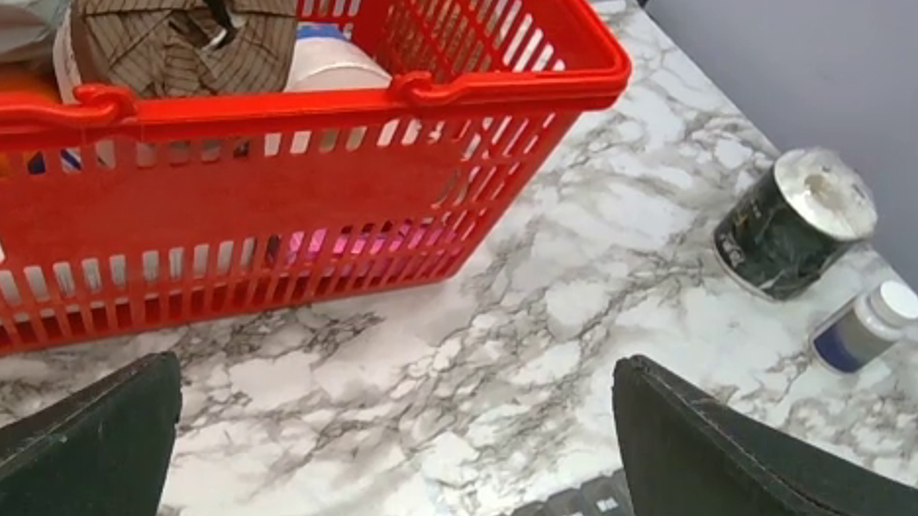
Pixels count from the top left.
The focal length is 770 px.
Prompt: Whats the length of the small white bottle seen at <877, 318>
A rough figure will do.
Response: Roughly 9 centimeters

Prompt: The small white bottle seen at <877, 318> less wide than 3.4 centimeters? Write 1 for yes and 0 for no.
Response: 0

